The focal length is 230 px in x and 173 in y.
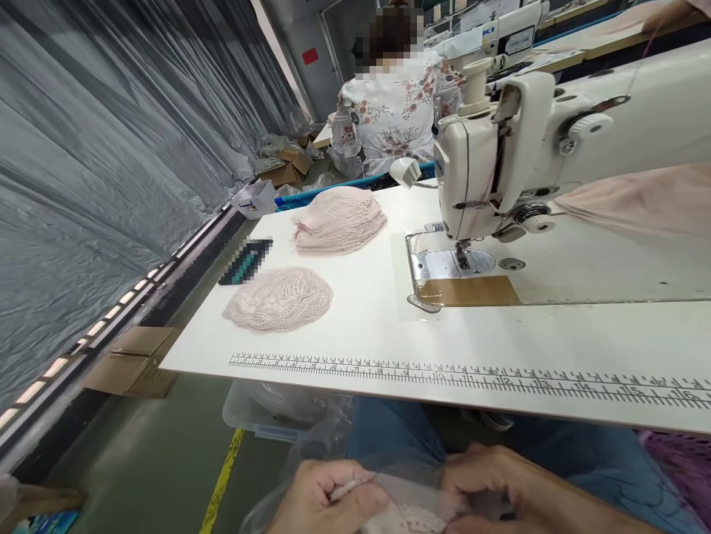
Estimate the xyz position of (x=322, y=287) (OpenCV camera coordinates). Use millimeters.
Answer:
(-51, 41, 349)

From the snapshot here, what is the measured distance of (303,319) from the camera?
0.314m

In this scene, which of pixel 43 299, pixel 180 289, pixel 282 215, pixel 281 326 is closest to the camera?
pixel 281 326

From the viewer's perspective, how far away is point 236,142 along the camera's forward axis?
2454 mm

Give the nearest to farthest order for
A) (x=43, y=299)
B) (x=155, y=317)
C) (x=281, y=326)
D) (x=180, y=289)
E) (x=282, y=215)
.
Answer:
1. (x=281, y=326)
2. (x=282, y=215)
3. (x=43, y=299)
4. (x=155, y=317)
5. (x=180, y=289)

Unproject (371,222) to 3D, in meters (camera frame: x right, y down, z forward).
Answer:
(0.026, -0.107, 0.427)

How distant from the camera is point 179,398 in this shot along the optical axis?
1.347 meters

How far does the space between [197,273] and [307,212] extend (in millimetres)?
1912

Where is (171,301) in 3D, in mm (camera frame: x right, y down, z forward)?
(-1393, 354, 1543)

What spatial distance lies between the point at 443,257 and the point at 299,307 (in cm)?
22.9

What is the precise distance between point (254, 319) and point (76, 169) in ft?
6.173

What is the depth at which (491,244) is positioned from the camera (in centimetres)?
36.1

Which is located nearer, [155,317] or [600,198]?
[600,198]

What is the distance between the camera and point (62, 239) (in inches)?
40.55

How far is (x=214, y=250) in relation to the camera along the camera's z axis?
6.670ft

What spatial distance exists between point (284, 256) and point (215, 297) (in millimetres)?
171

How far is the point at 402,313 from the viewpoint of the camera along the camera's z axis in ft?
0.995

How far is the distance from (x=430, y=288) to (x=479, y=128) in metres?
0.226

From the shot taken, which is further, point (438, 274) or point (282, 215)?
point (282, 215)

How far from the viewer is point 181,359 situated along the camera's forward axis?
313 mm

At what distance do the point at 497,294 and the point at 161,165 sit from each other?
2.434 m

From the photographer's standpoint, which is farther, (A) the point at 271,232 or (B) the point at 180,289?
(B) the point at 180,289

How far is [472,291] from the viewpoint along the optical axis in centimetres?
31.1
